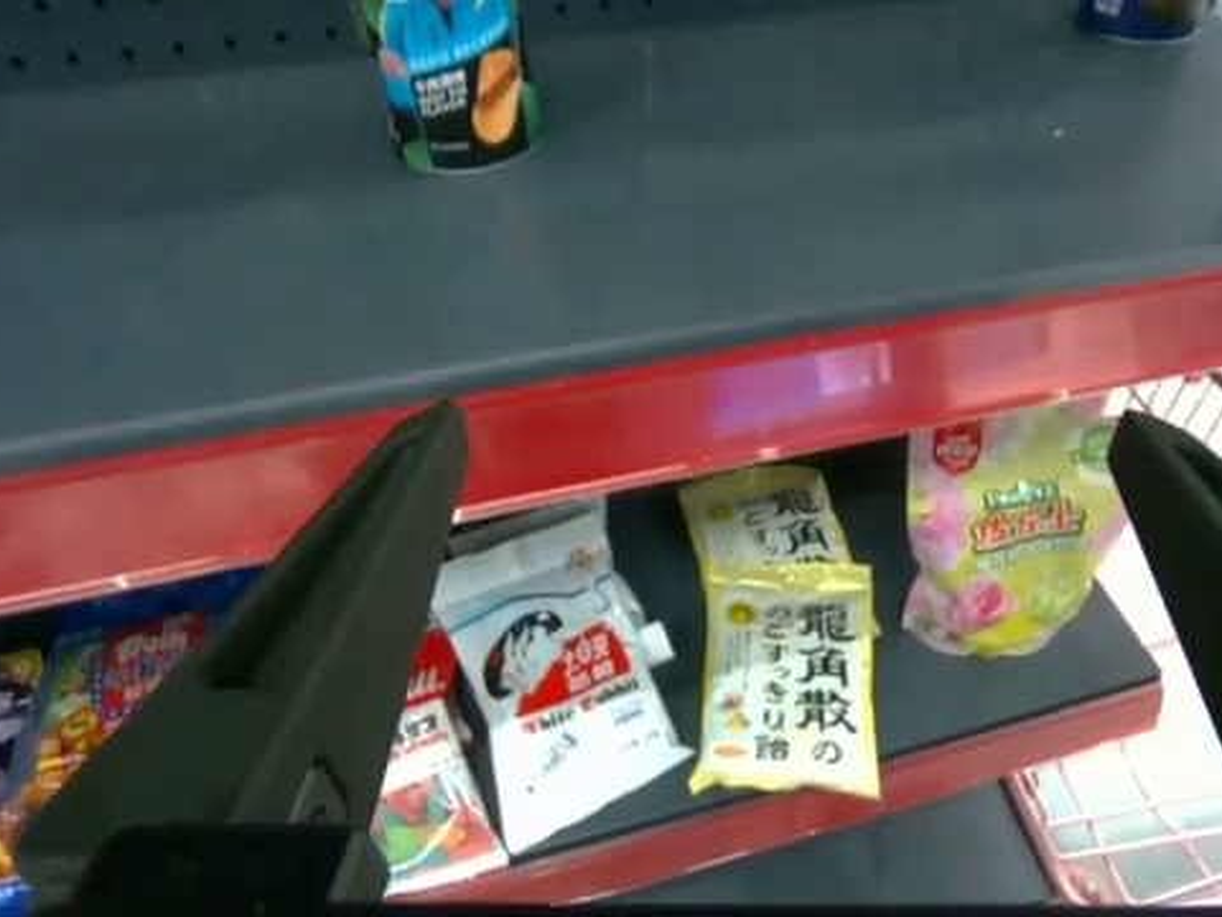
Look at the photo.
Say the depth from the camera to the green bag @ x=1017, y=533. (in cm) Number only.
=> 60
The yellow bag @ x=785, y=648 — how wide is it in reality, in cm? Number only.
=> 12
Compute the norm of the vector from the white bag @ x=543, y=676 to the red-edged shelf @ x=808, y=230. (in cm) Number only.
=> 41
